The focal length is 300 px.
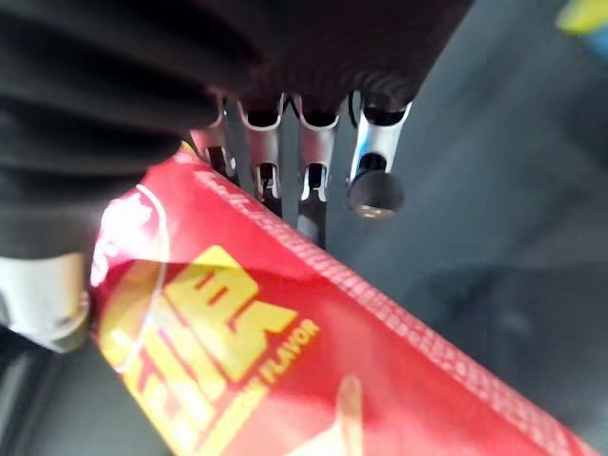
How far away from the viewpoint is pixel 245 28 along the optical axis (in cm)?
5.2

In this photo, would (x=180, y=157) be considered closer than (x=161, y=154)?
No

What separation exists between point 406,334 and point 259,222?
0.048 meters

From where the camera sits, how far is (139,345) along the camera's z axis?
0.079m

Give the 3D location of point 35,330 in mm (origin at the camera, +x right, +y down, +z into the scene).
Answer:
(-66, 23, 77)

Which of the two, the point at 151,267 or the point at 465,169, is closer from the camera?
the point at 151,267

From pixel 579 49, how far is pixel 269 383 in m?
0.558

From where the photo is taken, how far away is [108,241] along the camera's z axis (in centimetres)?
9.1

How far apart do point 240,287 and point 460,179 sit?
1.447ft

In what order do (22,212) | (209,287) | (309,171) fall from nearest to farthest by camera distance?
1. (22,212)
2. (209,287)
3. (309,171)

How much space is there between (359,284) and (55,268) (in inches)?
2.88

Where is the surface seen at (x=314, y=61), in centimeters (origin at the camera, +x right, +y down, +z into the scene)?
(0.6, -4.0, 6.6)

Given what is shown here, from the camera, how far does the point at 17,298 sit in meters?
0.071

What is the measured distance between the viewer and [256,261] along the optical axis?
0.260ft

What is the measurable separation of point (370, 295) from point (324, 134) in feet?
0.242

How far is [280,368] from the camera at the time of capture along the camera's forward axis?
0.064 metres

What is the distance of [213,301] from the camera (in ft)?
0.245

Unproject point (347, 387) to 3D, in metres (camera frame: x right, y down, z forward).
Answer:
(0.012, 0.029, 0.060)

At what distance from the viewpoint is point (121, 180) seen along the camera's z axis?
2.56 inches

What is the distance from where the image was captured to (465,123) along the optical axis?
0.418 m

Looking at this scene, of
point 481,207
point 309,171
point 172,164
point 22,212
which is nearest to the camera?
point 22,212

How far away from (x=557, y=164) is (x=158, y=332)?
508 mm

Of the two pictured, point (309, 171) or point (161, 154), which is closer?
point (161, 154)
